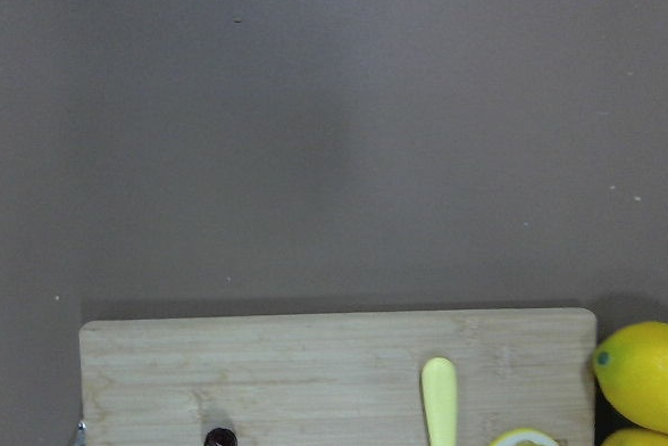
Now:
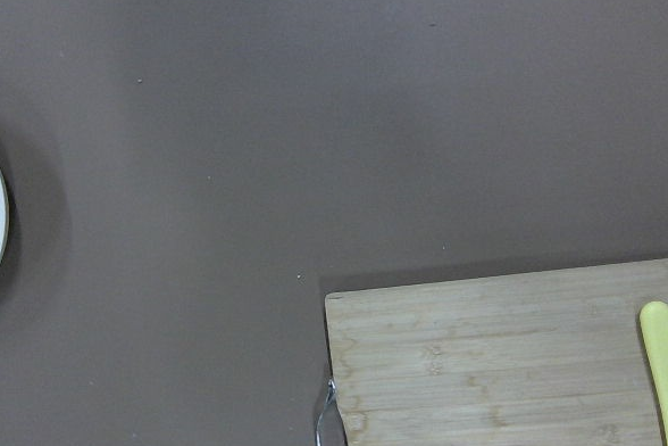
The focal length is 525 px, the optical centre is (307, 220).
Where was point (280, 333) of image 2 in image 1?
[31, 364]
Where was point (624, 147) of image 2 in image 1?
[432, 186]
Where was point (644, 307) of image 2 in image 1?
[428, 363]
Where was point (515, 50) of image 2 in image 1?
[327, 64]
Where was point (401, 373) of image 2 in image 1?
[162, 420]
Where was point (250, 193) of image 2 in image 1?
[5, 196]
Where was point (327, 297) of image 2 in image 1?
[83, 328]
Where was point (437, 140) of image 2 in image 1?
[232, 156]
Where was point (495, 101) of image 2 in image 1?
[300, 120]
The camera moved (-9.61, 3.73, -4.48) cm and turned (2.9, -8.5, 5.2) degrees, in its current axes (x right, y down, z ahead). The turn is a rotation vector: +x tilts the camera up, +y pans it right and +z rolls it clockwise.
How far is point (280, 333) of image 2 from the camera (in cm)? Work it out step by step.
Match in image 1: (31, 364)
Lens distortion: small
Corrected for the turn = (31, 364) rotated by (-2.9, 8.5, -5.2) degrees = (135, 403)
Parallax in x = 135 - 280 = -145 px
Pixels from centre = 135 - 307 = -172 px
Depth = (focal length * move right - pixels from centre * move ahead) / parallax = (525 * (-9.61) - (-172) * (-4.48)) / (-145) = (-5045.25 - 770.56) / (-145) = -5815.81 / (-145) = 40.1 cm
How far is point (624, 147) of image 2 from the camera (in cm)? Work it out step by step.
Match in image 1: (432, 186)
Lens distortion: small
Corrected for the turn = (432, 186) rotated by (-2.9, 8.5, -5.2) degrees = (515, 196)
Parallax in x = 515 - 624 = -109 px
Pixels from centre = 515 - 307 = 208 px
Depth = (focal length * move right - pixels from centre * move ahead) / parallax = (525 * (-9.61) - 208 * (-4.48)) / (-109) = (-5045.25 - (-931.84)) / (-109) = -4113.41 / (-109) = 37.7 cm
